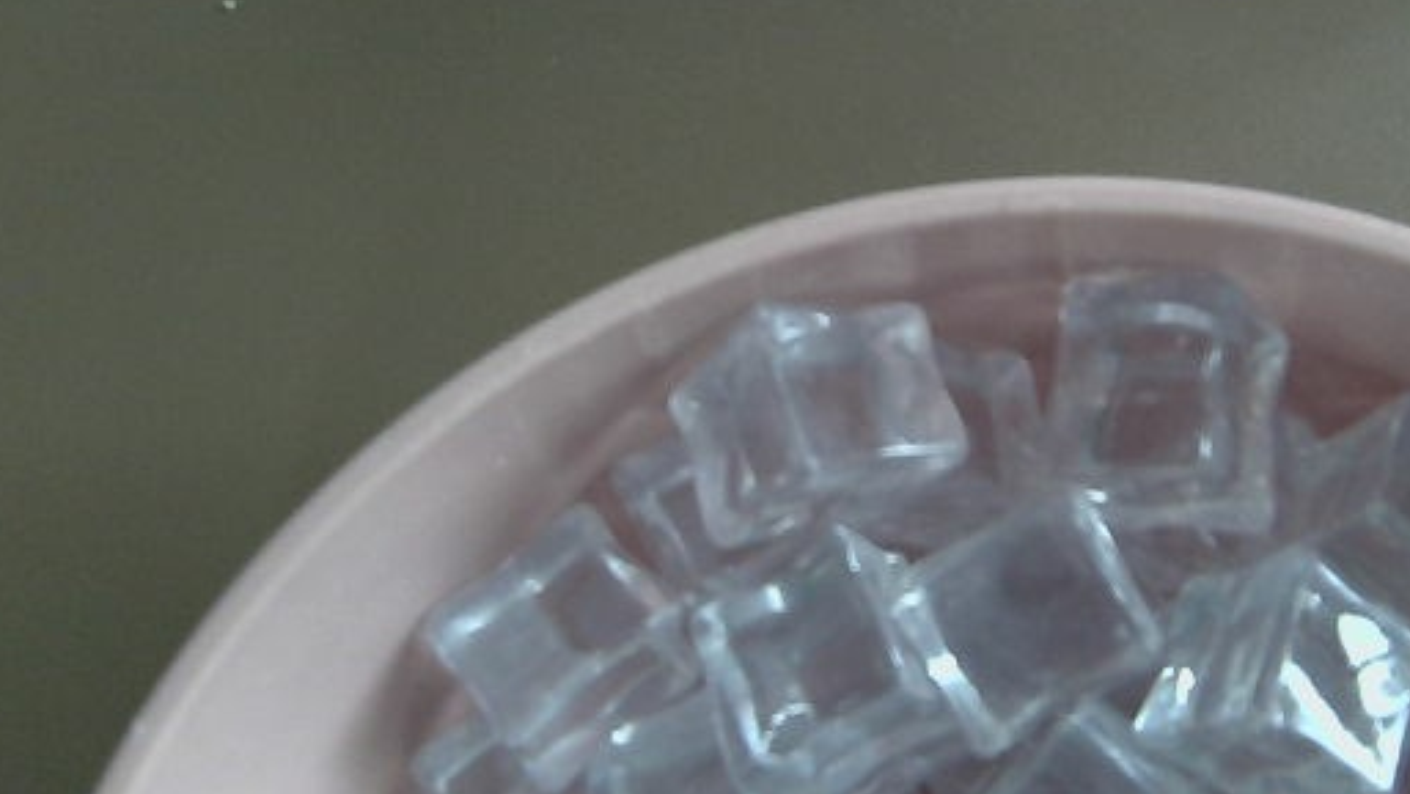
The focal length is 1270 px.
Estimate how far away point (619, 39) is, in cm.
22.3
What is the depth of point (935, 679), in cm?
14.9
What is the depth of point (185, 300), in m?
0.219
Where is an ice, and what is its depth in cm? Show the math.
Location: (564, 644)
Edge pixels: (482, 710), (655, 580)
Span in the image = √((655 - 482)² + (710 - 580)²) = 216 px
Actual span ≈ 2.5 cm
Distance = focal length · actual span / span in the image = 1270 · 2.5 / 216 = 14.7 cm
